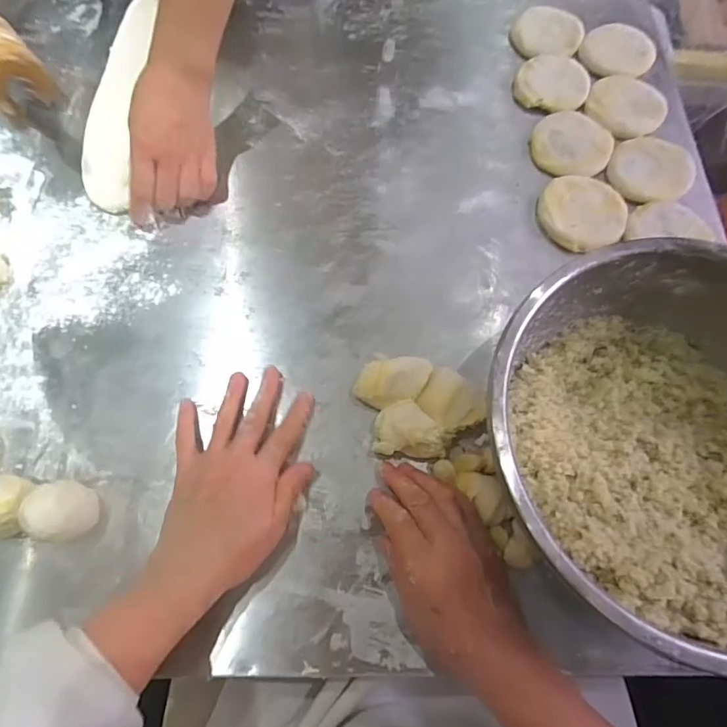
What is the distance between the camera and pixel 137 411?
43.7 centimetres

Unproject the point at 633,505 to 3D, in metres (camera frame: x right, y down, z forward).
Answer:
(0.197, 0.104, 0.350)

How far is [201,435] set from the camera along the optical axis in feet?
1.416

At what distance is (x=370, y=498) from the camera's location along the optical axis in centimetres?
40.6

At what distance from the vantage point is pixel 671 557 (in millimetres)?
320

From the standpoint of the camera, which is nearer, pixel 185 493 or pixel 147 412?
pixel 185 493

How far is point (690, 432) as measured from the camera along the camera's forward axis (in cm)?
39.6

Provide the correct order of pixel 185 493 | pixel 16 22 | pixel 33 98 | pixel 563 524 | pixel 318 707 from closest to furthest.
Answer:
pixel 563 524 < pixel 185 493 < pixel 318 707 < pixel 33 98 < pixel 16 22

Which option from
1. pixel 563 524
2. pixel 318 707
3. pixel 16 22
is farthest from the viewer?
pixel 16 22

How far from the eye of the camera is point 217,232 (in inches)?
19.90

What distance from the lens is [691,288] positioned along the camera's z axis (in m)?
0.399

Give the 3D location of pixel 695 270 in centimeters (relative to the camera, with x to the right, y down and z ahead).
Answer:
(26.6, -7.4, 38.5)

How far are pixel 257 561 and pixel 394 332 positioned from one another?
23.6cm

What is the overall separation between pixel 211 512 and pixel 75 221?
360 mm

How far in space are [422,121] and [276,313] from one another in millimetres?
289

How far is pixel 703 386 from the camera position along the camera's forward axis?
0.420 m

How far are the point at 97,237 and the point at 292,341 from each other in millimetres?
236

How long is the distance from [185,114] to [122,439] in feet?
1.027

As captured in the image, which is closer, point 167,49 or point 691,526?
point 691,526

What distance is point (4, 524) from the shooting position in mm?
366

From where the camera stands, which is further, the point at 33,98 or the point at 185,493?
the point at 33,98

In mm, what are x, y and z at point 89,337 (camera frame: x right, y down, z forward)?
(-263, -25, 461)

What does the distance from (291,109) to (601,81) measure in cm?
36.5
